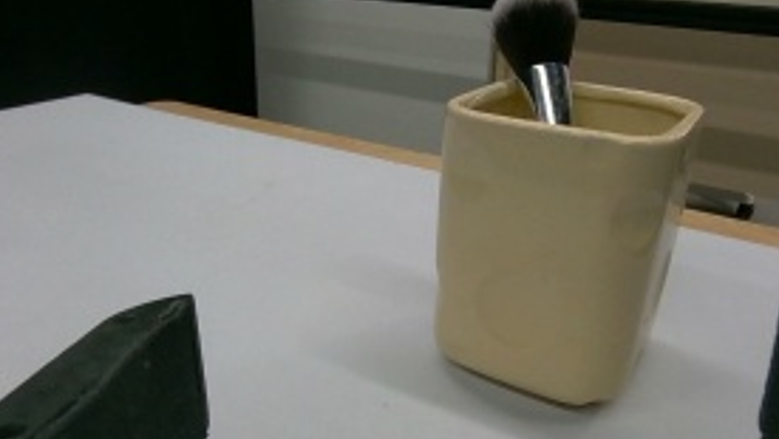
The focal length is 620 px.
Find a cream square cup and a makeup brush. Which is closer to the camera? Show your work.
Cream square cup: at (562, 196), depth ≈ 19.7 cm
Makeup brush: at (536, 12), depth ≈ 24.1 cm
Comparison: 19.7 < 24.1
Closer: cream square cup
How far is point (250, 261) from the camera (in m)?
0.341
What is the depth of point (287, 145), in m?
0.538
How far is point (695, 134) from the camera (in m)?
0.212
